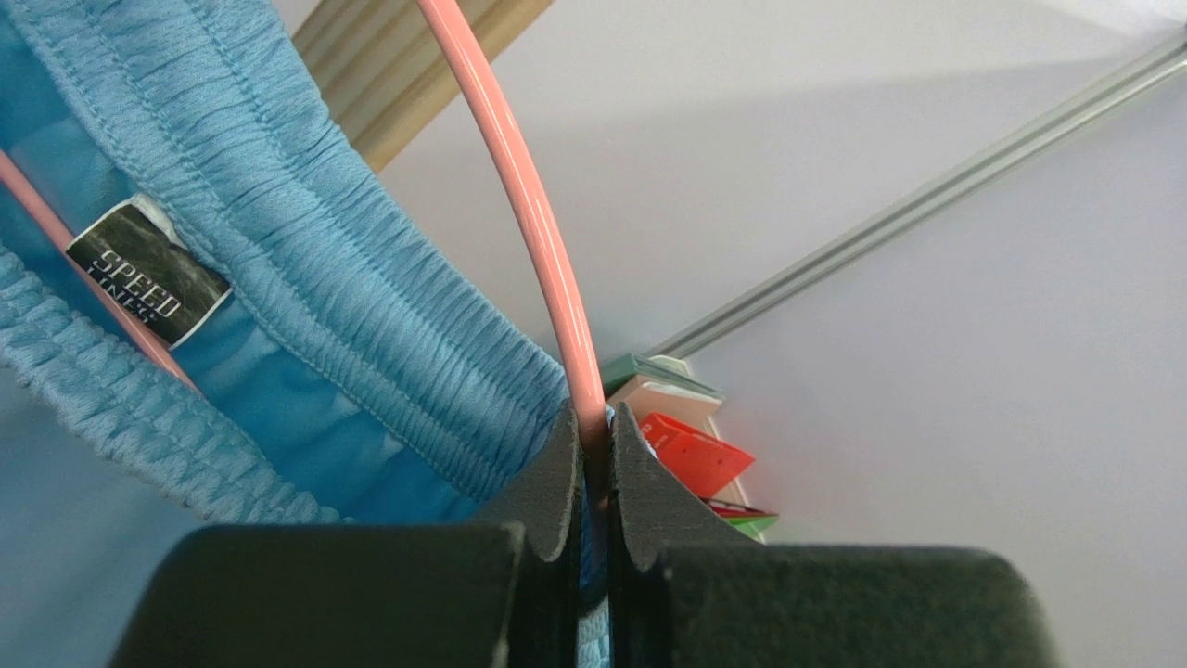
Width-wise, the dark label seen at [146, 272] comes in at 0.019 metres.
The dark label seen at [146, 272] sits 0.135 metres from the camera.
